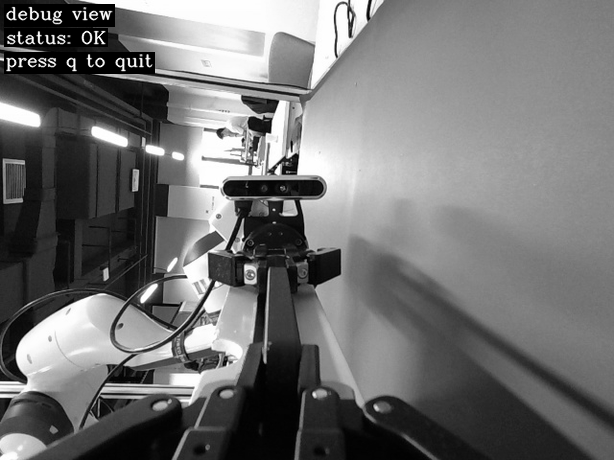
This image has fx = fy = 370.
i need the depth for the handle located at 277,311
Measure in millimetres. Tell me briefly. The handle located at 277,311 sits about 176 mm away.
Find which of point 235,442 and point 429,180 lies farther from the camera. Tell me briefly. The farther one is point 429,180.
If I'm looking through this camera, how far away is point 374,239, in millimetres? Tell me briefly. I'd estimate 524 mm.
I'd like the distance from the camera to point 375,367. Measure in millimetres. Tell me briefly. Maybe 480 mm.
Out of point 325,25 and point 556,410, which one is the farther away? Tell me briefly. That would be point 325,25.
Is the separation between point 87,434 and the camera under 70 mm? no
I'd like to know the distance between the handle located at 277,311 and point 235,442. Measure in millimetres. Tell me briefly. Close to 84 mm.
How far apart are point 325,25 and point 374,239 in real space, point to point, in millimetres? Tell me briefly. It comes to 862 mm.
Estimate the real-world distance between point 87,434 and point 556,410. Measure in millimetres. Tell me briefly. I'd say 230 mm.
